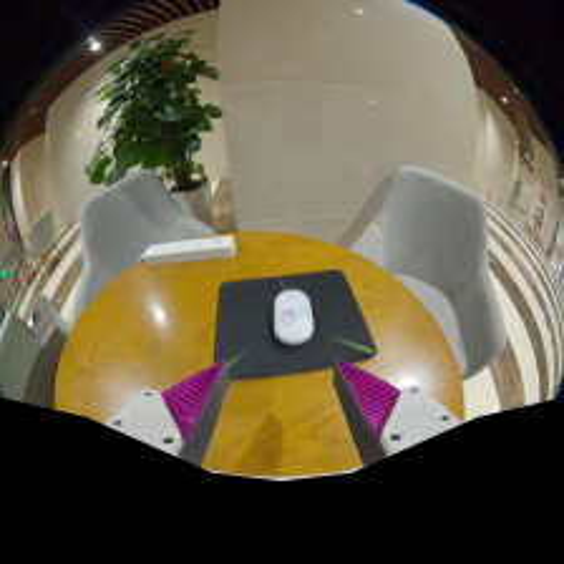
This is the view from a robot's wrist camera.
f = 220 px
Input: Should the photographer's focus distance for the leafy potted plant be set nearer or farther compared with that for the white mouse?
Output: farther
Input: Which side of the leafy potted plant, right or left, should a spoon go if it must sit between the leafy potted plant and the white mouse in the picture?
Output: right
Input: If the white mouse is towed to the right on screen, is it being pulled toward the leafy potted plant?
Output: no
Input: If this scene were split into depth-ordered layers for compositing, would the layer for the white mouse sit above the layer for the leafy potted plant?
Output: yes
